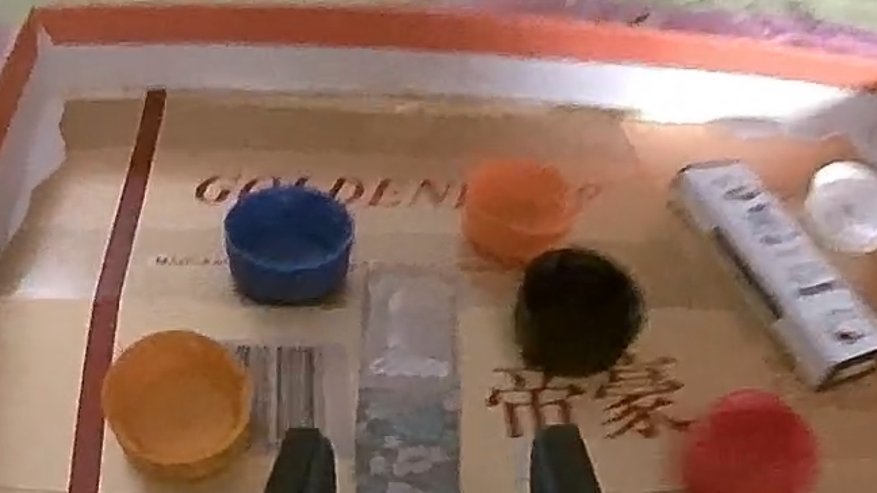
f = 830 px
- Which half of the photo should I crop off to remove the white printed box at pixel column 781, row 274, right or left?
- Right
- Suppose this picture is shown in a mirrored, selfie-style preview. Does the blue cap at pixel column 290, row 244 appear on the left or right side of the orange cap at pixel column 517, row 206?
- Right
- If you covered the left half of this photo with your hand, would most of the blue cap at pixel column 290, row 244 still be visible?
- No
